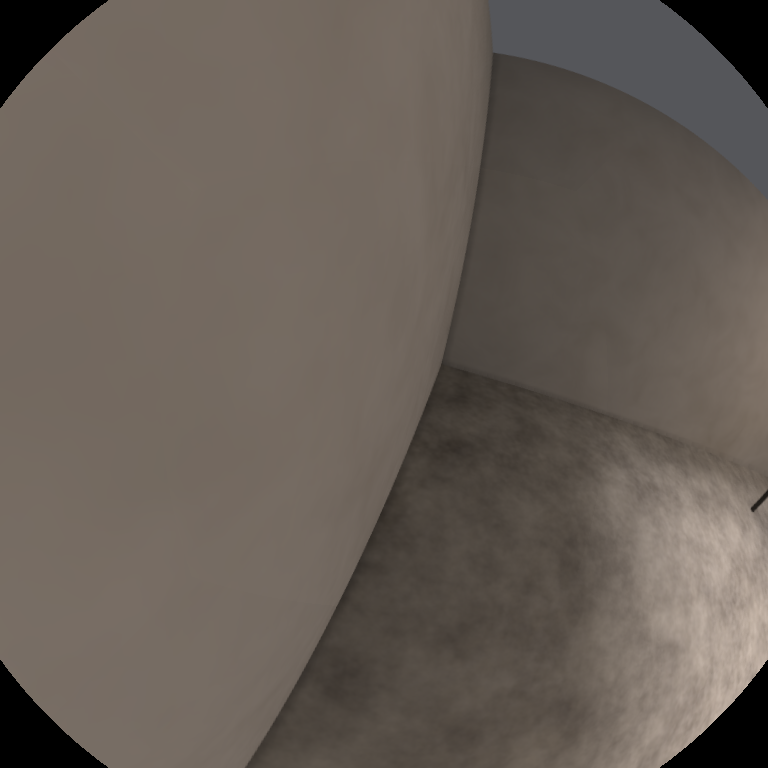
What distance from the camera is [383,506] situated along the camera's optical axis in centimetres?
106.2

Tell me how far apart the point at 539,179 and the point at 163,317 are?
1.811m

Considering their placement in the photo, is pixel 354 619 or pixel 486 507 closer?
pixel 354 619

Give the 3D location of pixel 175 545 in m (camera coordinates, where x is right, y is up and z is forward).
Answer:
(-0.111, -0.086, 0.106)

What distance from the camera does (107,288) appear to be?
0.185 feet

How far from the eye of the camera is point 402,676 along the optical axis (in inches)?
20.87

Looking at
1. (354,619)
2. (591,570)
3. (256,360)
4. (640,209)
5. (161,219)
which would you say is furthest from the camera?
(640,209)

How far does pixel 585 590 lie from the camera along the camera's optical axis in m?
0.725

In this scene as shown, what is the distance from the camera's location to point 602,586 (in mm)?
722

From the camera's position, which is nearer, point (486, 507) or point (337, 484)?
point (337, 484)

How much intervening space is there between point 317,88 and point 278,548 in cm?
36.2

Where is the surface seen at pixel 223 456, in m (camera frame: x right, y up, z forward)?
(-0.090, -0.041, 0.138)

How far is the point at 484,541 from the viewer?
37.44 inches

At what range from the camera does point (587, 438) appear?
1480mm

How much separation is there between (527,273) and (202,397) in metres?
1.779

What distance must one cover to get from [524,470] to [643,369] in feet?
4.125

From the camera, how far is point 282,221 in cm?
12.9

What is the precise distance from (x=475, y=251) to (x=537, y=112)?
1002 mm

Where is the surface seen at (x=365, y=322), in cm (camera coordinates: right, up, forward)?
(-2.0, 6.6, 30.0)

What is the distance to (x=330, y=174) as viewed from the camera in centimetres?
14.8

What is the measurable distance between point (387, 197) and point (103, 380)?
0.916 feet

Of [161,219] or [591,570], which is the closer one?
[161,219]

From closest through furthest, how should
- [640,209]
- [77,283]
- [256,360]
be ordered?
1. [77,283]
2. [256,360]
3. [640,209]
